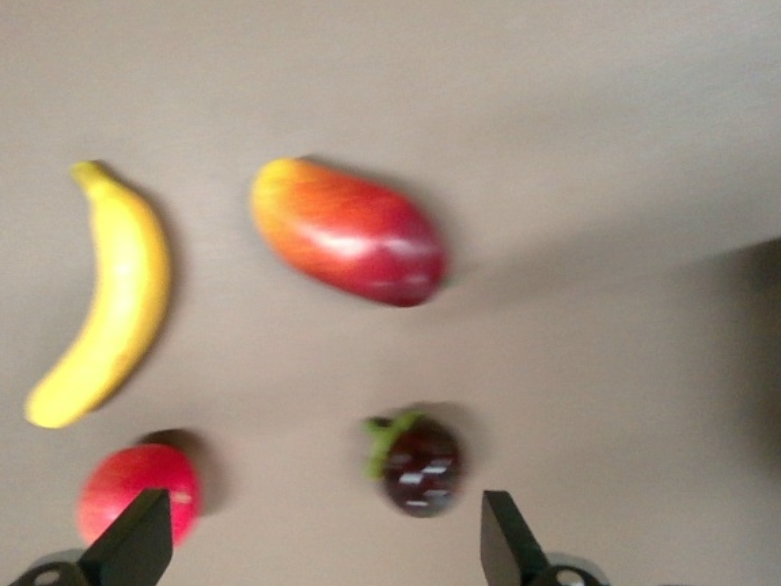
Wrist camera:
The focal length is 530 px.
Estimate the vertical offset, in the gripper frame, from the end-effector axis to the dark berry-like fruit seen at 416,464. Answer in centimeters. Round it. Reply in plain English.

The TCP, moving up or down in the gripper's own frame to center on the dark berry-like fruit seen at 416,464, needs to go 4 cm down.

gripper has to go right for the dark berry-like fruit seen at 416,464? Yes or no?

Yes

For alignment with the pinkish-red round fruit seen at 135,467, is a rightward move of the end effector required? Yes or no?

No

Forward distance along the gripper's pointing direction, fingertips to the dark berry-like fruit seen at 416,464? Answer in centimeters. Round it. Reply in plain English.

15 cm from the fingertips.

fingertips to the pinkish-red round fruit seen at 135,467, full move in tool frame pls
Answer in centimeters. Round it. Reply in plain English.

Move the gripper 14 cm to the left, 5 cm down and 18 cm forward.

